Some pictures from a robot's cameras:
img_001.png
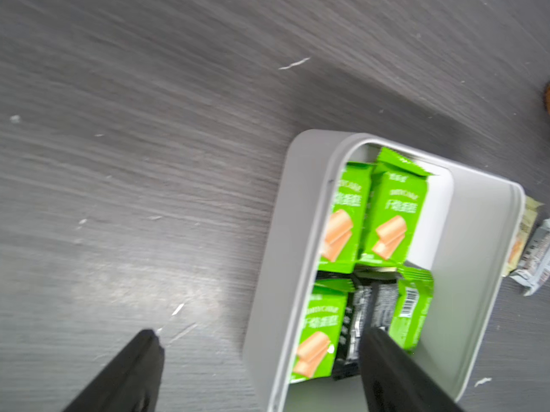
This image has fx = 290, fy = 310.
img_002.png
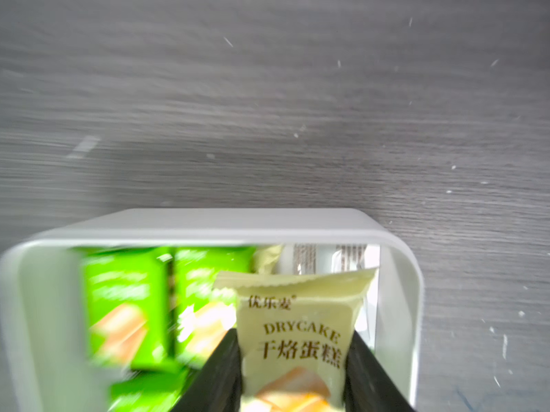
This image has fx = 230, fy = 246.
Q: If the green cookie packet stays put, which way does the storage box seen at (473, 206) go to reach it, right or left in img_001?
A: left
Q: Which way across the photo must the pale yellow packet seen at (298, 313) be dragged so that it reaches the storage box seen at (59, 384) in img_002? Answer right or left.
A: left
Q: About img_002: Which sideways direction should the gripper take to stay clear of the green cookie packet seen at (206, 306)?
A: right
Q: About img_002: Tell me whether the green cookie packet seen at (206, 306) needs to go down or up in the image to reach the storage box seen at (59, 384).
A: down
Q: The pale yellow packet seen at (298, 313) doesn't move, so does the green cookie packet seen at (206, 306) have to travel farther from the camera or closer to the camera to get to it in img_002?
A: closer
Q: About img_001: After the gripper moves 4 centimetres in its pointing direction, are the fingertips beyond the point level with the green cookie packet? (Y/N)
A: N
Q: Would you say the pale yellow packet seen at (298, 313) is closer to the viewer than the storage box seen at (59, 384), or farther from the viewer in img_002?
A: closer
